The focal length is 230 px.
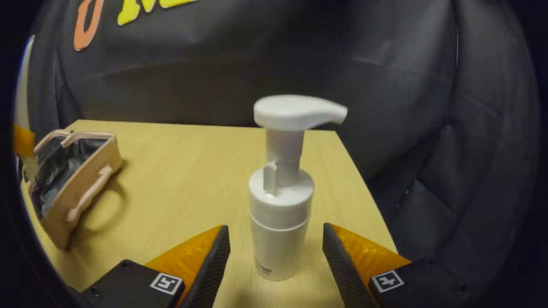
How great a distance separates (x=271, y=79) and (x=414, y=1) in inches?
19.90

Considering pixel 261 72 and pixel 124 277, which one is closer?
pixel 124 277

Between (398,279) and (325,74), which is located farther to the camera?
(325,74)

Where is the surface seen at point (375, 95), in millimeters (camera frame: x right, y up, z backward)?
(284, 184, -569)

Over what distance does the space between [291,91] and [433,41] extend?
0.467 meters

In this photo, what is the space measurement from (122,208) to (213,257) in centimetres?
29.4

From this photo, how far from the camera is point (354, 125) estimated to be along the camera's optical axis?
0.624 metres

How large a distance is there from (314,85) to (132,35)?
1.896 ft

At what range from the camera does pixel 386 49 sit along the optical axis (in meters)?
0.494

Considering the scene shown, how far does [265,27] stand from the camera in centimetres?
49.3

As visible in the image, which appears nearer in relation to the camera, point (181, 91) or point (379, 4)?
point (379, 4)

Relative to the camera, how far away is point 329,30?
1.587 ft

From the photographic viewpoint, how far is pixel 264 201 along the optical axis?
138 millimetres

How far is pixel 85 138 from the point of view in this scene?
352mm

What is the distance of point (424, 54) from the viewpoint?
0.480m

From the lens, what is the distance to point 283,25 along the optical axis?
1.594ft

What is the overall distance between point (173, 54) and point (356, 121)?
1.869 ft

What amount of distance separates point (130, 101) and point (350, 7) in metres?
0.730

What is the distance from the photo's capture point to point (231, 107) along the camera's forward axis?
62.0 cm

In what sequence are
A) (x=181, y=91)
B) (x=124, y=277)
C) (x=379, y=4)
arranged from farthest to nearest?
1. (x=181, y=91)
2. (x=379, y=4)
3. (x=124, y=277)

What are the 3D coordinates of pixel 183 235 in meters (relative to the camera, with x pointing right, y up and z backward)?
(-0.121, -0.125, -0.269)

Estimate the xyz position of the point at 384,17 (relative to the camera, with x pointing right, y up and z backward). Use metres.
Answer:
(0.294, 0.408, -0.446)

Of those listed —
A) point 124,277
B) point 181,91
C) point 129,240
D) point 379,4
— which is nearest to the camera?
point 124,277
